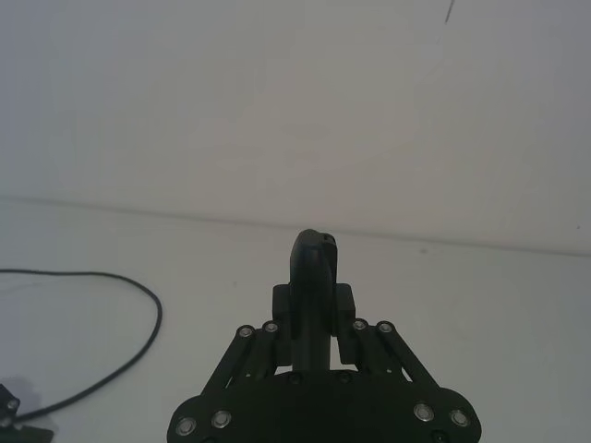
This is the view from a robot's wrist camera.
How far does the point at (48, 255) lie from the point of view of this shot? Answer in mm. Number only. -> 502
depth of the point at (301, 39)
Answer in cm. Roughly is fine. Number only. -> 47
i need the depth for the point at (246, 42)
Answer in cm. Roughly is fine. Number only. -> 48
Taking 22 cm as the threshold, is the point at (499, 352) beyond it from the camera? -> Yes.
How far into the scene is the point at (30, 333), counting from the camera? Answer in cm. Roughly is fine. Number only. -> 36
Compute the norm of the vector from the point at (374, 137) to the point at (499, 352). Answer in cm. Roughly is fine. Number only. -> 30
